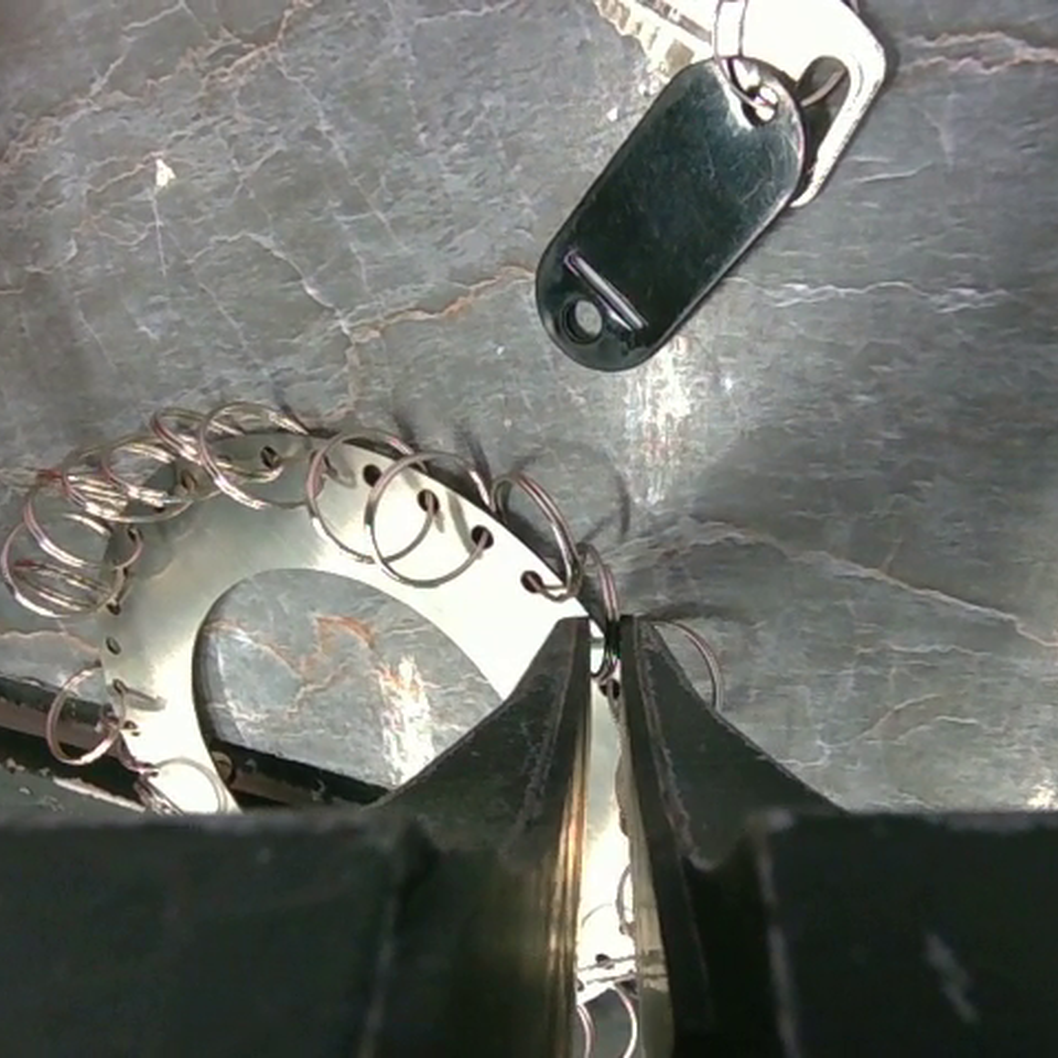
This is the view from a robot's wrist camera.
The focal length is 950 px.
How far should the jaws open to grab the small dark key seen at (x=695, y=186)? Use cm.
2.2 centimetres.

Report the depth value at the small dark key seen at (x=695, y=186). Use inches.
4.9 inches.

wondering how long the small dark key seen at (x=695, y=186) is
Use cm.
4.8 centimetres.

